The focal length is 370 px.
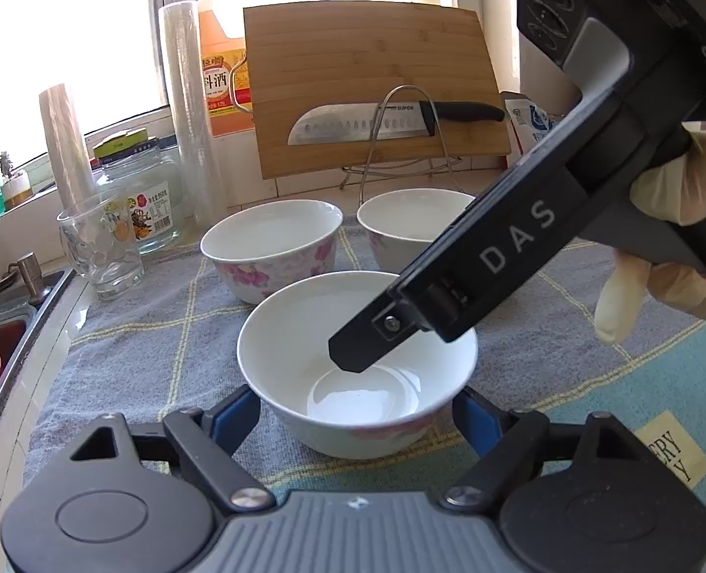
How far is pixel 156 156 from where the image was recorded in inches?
14.70

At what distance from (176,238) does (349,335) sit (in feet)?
1.226

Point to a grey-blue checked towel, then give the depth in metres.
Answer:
(132, 328), 0.264 metres

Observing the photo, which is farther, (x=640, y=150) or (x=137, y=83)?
(x=137, y=83)

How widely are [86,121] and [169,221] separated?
35.7 cm

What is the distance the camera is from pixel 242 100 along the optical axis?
43.4 cm

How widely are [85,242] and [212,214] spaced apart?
188mm

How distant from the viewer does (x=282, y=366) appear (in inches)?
6.64

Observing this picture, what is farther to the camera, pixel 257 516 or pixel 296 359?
pixel 296 359

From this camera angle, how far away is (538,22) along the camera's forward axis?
11.1 cm

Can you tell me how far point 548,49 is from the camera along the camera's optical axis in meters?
0.127

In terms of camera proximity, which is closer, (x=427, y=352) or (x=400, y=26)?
(x=427, y=352)

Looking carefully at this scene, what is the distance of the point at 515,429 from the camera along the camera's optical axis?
0.084 metres

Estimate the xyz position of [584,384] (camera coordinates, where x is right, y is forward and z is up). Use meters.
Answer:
(0.142, 0.185, -0.058)

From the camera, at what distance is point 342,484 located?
15.2 cm

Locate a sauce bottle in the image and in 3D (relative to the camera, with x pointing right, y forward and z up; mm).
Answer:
[222, 74], at (-176, 411, 289)

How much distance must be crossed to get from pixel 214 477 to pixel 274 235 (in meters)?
0.268

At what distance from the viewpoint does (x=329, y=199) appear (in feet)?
1.589

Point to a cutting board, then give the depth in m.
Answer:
[376, 74], 0.415 m

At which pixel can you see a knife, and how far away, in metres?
[386, 122], 0.420 metres

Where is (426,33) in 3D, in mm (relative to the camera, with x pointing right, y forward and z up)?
(102, 421, 363)
